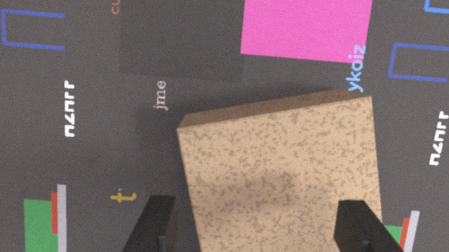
Tell me the horizontal and vertical moves to align the end effector with pixel (36, 24).
(A) left by 10.0 centimetres, then down by 5.9 centimetres (B) left by 10.0 centimetres, then up by 5.9 centimetres (C) right by 10.0 centimetres, then up by 5.9 centimetres (D) right by 10.0 centimetres, then down by 5.9 centimetres
Answer: (B) left by 10.0 centimetres, then up by 5.9 centimetres
Estimate the left/right move needed to align the gripper with the box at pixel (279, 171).
Answer: Right by 1.1 centimetres
How far sideways, vertically and forward or back is pixel (332, 170) from the tool tip?
(A) right by 3.2 centimetres, then up by 0.5 centimetres, then forward by 2.4 centimetres (B) left by 3.2 centimetres, then up by 0.5 centimetres, then forward by 2.4 centimetres
Answer: (A) right by 3.2 centimetres, then up by 0.5 centimetres, then forward by 2.4 centimetres
lateral/vertical alignment correction for pixel (367, 30)
(A) right by 5.6 centimetres, then up by 5.6 centimetres (B) right by 5.6 centimetres, then down by 5.6 centimetres (C) left by 5.6 centimetres, then up by 5.6 centimetres (D) left by 5.6 centimetres, then down by 5.6 centimetres
Answer: (A) right by 5.6 centimetres, then up by 5.6 centimetres
Tell me whether the box is above or below the gripper axis in the wrist view, and how far.
Answer: Up by 0.5 centimetres
Range to pixel (367, 30)?
(A) 8.5 centimetres (B) 15.8 centimetres
Answer: (B) 15.8 centimetres
